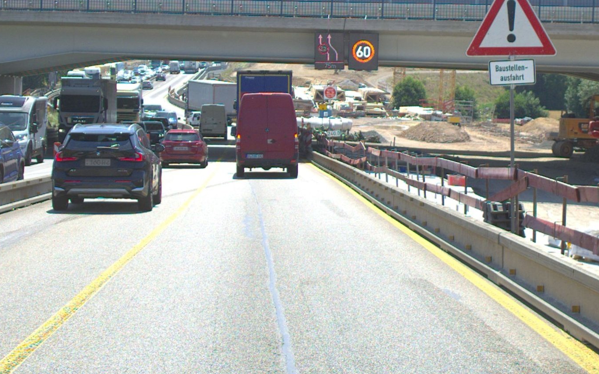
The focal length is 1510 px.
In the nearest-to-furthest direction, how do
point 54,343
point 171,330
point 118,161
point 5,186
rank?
point 54,343, point 171,330, point 118,161, point 5,186

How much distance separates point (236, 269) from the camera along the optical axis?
16671mm

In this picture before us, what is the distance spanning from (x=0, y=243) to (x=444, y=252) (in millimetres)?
5715

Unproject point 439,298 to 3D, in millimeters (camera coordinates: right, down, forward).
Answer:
(1285, 1016, 13940)

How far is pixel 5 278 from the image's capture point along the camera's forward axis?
1528cm

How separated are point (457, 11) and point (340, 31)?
19.9 ft

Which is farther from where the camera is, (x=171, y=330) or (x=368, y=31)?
(x=368, y=31)

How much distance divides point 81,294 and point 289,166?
32402 millimetres

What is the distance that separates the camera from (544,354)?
1058 cm

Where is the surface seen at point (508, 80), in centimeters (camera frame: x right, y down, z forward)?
(262, -132, 1893)

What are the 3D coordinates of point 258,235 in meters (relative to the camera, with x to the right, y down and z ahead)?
(-0.59, 0.70, 21.88)

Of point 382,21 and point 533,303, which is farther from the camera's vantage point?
point 382,21

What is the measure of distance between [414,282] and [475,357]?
4.99 m

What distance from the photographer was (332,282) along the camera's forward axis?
1523cm

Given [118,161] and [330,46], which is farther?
[330,46]

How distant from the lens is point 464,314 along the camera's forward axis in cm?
1275

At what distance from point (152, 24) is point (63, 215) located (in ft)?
147

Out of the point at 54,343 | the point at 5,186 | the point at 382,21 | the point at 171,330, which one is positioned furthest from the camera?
the point at 382,21

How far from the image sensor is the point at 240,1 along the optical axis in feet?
236

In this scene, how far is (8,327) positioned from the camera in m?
11.5

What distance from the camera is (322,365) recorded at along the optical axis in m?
9.94

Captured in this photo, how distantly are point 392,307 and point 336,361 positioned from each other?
316 centimetres

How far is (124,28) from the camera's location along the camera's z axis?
7183cm
